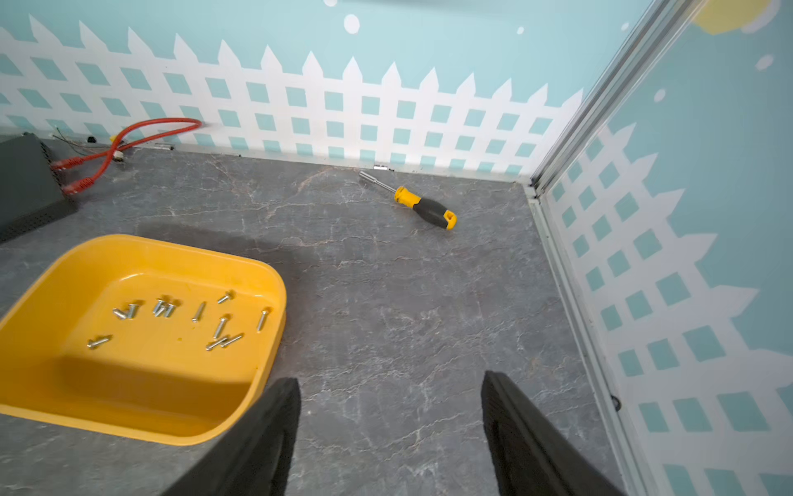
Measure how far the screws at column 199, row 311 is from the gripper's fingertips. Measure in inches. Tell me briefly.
Approximately 13.6in.
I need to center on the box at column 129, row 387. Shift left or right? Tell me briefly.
Left.
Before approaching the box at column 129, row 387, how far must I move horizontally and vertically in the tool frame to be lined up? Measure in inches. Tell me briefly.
Move 11.1in left and 6.9in down.
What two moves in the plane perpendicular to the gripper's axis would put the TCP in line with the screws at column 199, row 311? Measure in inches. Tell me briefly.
It's 9.5in left and 5.5in down in the gripper's frame.
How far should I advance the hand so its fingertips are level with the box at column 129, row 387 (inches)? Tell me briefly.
5.3in along the approach axis.
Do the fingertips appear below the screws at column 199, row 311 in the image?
Yes.
